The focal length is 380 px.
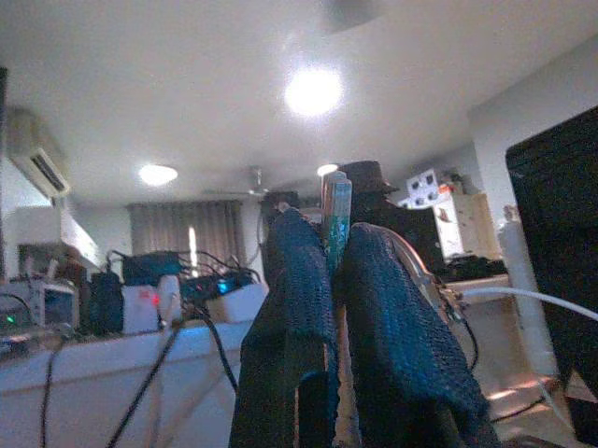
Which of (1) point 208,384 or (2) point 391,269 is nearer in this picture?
(2) point 391,269

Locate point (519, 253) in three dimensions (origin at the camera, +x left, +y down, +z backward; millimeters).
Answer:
(-360, 43, -612)

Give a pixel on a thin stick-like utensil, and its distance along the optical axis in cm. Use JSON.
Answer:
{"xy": [336, 210], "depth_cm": 8.8}

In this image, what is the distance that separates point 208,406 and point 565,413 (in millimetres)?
532

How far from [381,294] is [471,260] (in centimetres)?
78.2

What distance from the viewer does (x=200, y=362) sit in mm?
475

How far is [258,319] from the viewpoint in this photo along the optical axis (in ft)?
0.23

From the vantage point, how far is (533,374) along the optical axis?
2.011ft

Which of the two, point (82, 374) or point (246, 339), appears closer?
point (246, 339)

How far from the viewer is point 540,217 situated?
0.56 metres

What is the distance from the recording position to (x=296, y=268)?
0.240ft

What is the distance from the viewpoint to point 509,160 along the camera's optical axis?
0.59m

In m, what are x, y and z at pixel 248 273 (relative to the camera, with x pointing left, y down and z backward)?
(0.072, 0.065, -0.530)

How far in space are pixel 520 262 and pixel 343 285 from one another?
0.63 m

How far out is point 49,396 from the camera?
1.347ft

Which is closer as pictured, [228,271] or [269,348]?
[269,348]

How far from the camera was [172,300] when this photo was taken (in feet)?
1.59
